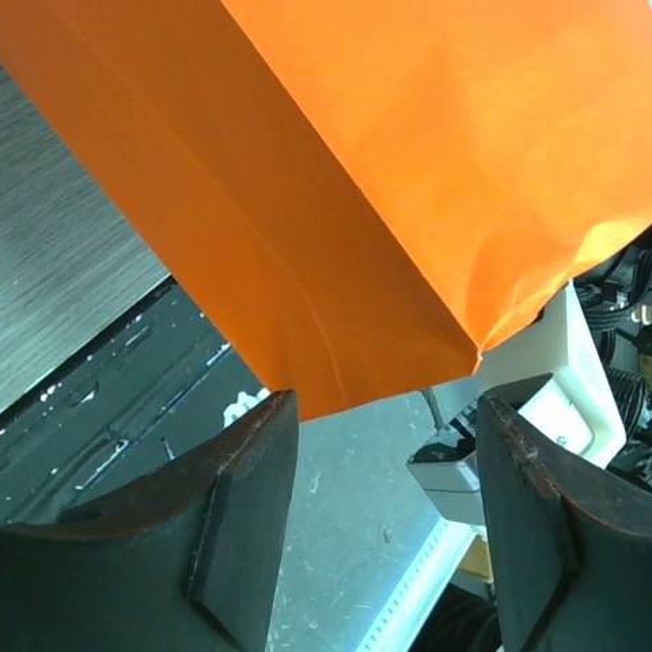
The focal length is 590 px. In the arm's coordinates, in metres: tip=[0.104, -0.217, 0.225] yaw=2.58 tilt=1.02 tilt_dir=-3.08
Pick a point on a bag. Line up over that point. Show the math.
Bag: at (379, 162)
Going straight down, the gripper lands at: (16, 272)
Error right in the image ≈ -0.007 m (as if seen from straight overhead; perspective puts the point's pixel right of the landing spot)
Error up in the image ≈ 0.060 m
Image right, in the arm's axes = (cos(yaw), sin(yaw)) = (cos(2.58), sin(2.58)) = (-0.846, 0.533)
Image up, in the arm's axes = (-sin(yaw), cos(yaw)) = (-0.533, -0.846)
Move = error right * image right + error up * image up = -0.007 * (-0.846, 0.533) + 0.060 * (-0.533, -0.846) = (-0.026, -0.054) m
Goal = tip + move = (0.104, -0.217) + (-0.026, -0.054) = (0.078, -0.271) m
Length of the move = sqrt((-0.026)^2 + (-0.054)^2) = 0.060 m
Lined up to begin with (within 0.02 m)? 0.060 >= 0.02, so no
